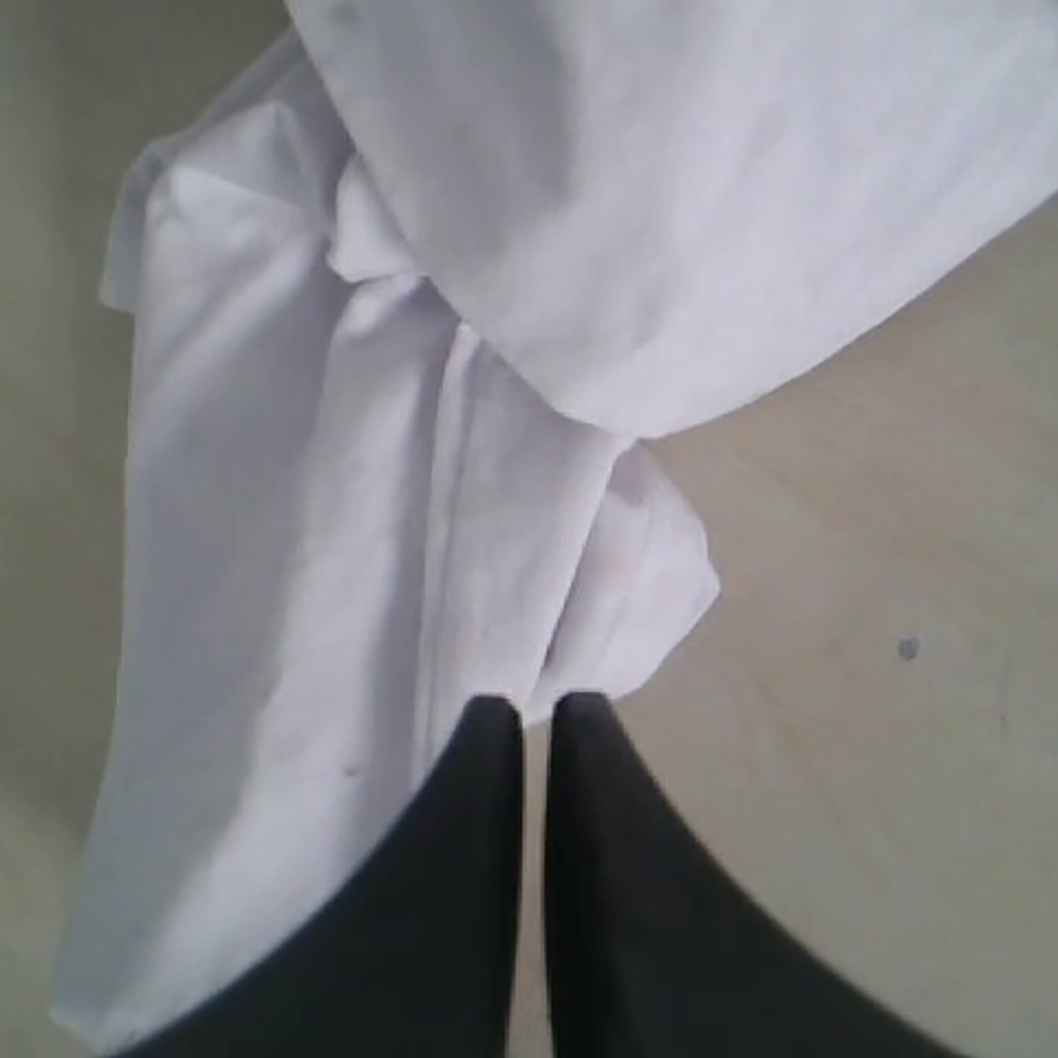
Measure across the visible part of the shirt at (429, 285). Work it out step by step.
Physical size ≈ 16.3 cm
Opposite edges: (231, 91), (711, 562)
Apparent size = √((711 − 231)² + (562 − 91)²) = 672 px
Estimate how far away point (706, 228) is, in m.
0.183
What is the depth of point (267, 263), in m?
0.251
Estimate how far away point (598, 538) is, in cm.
22.8
